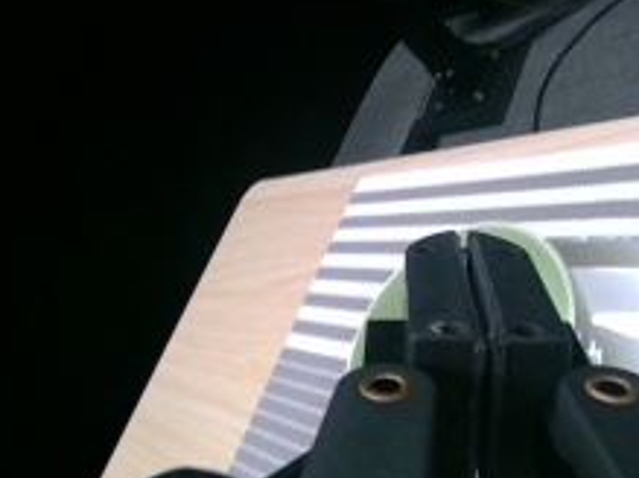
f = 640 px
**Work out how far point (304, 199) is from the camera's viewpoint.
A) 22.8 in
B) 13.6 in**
A

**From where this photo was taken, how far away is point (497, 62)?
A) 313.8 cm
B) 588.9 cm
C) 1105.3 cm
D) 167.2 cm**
D

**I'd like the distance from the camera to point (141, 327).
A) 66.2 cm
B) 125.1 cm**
B

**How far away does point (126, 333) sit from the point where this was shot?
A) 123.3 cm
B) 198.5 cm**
A

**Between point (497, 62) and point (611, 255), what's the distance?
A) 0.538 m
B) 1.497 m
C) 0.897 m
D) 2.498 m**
B

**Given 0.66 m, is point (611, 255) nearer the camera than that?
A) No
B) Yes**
B

